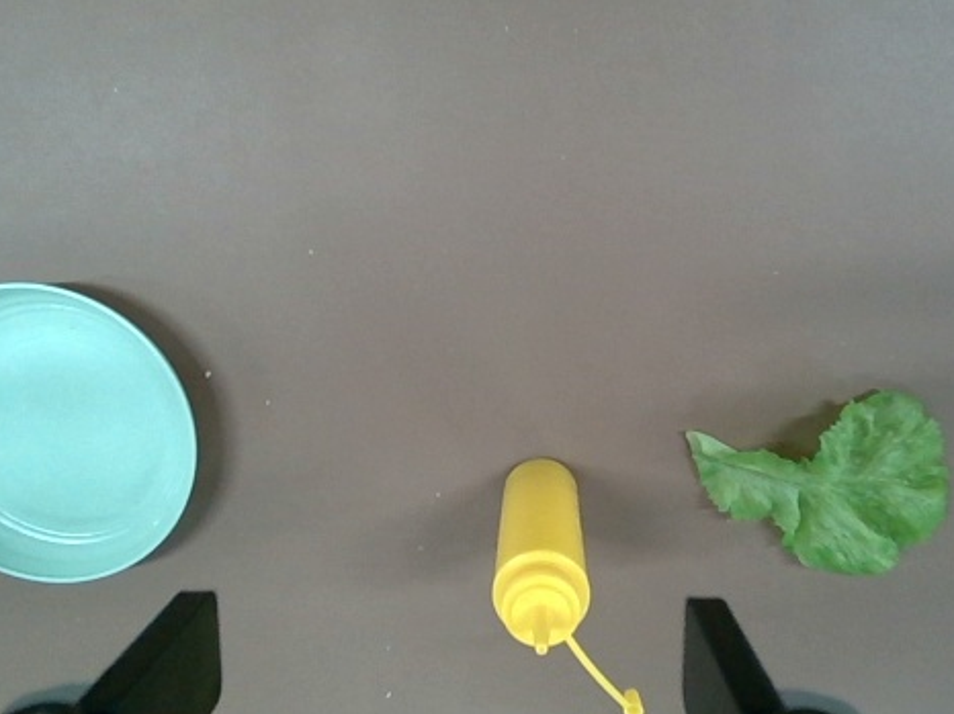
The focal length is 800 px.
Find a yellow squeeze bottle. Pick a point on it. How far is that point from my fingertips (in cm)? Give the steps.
Where the fingertips would meet: at (458, 614), depth ≈ 16.4 cm
Yellow squeeze bottle: at (543, 549), depth ≈ 38.7 cm
Ahead = object depth − fingertip depth = 38.7 − 16.4 = 22.3 cm
Right of the fingertips ≈ 2.7 cm
Down from the fingertips ≈ 4.9 cm
Straight-line distance = √(ahead² + right² + down²) = √(22.3² + 2.7² + 4.9²) = 23.0 cm
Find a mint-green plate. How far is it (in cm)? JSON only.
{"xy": [39, 432], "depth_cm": 51.6}
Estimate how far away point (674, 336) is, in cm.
49.5
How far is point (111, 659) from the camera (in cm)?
55.6
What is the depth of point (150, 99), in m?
0.476
